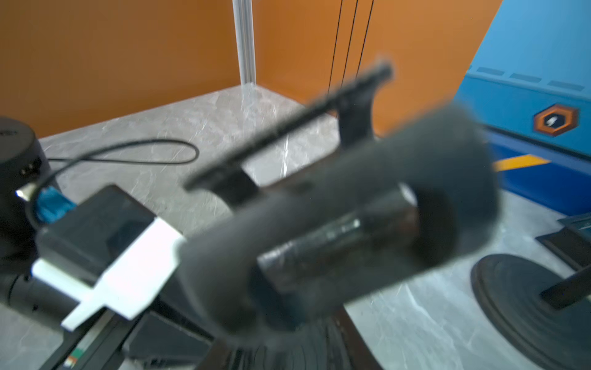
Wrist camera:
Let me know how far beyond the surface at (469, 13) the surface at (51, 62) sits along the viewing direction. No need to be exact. about 0.09 m
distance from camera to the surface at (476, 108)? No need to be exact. about 0.37 m
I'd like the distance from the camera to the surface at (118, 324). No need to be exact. about 0.12 m
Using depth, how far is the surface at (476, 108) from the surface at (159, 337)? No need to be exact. about 0.53 m
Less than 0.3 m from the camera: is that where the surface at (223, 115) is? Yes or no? no
